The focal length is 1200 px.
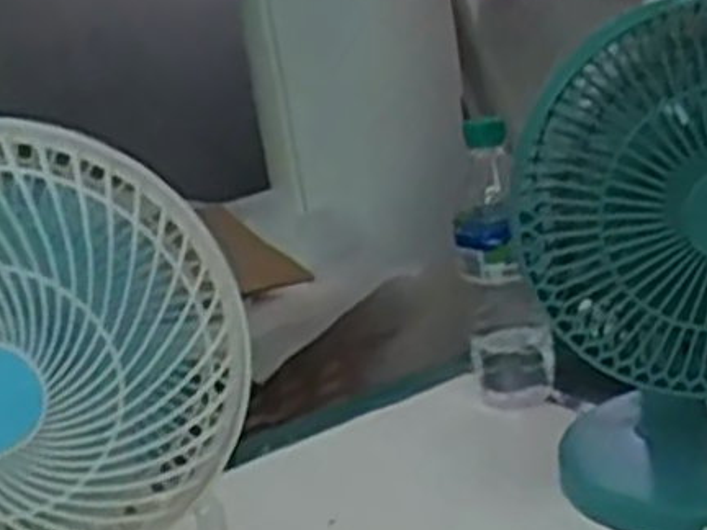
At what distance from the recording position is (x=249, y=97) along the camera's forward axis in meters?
2.049

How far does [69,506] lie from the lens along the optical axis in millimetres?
529

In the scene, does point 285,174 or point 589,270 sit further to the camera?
point 285,174

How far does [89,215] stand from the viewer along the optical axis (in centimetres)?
51.2

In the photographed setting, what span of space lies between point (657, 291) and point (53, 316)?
336mm

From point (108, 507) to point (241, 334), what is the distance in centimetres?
9.9

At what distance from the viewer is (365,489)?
846mm

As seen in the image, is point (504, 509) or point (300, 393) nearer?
point (504, 509)

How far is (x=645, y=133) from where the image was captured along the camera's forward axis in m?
0.632

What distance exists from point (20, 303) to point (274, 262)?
129.4cm

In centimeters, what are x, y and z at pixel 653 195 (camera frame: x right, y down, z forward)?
(16.3, -3.8, 64.0)

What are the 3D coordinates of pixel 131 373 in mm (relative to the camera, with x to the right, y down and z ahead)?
(-95, 47, 522)

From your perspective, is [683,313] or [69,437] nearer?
[69,437]

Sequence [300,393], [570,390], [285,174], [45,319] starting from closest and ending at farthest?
[45,319] < [570,390] < [300,393] < [285,174]

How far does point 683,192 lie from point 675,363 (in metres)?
0.114

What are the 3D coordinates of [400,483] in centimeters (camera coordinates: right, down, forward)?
(3.3, 15.5, 84.6)

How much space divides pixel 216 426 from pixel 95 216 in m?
0.128

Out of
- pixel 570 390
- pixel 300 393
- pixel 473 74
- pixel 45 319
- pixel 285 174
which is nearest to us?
pixel 45 319

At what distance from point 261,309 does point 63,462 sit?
129.6cm

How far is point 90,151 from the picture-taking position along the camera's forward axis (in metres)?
0.539

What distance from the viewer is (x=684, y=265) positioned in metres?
0.661

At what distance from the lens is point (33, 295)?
0.505 meters

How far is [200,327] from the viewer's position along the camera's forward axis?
558 millimetres
